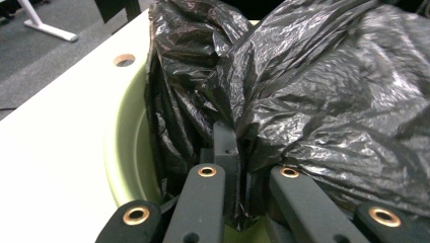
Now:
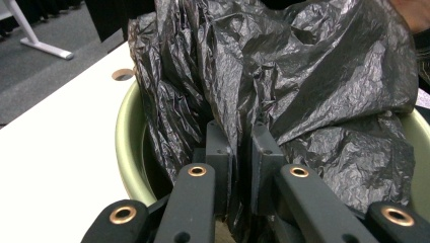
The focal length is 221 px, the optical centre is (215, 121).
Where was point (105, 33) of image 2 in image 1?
[109, 14]
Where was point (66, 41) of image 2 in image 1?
[69, 22]
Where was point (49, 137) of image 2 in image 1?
[51, 126]
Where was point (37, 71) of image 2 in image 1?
[42, 54]
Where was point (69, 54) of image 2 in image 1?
[73, 36]
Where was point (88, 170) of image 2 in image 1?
[91, 160]
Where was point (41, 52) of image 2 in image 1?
[45, 34]
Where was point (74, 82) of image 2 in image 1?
[75, 68]
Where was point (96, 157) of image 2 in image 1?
[99, 146]
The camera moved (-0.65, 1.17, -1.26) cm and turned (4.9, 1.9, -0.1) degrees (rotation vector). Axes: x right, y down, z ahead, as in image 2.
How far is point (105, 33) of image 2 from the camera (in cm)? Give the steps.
Same point in image 1: (109, 14)
Lens distortion: small
Without the rotation = (109, 14) rotated by (-4.9, -1.9, 0.1) degrees = (104, 35)
Parallax in y = 35 - 33 = 2 px, too small to triangulate
Estimated depth ≈ 151.5 cm
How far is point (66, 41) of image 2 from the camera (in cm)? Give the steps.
Same point in image 1: (69, 22)
Lens distortion: small
Without the rotation = (69, 22) rotated by (-4.9, -1.9, 0.1) degrees = (64, 42)
Parallax in x = 64 - 66 = -2 px, too small to triangulate
Estimated depth ≈ 180.5 cm
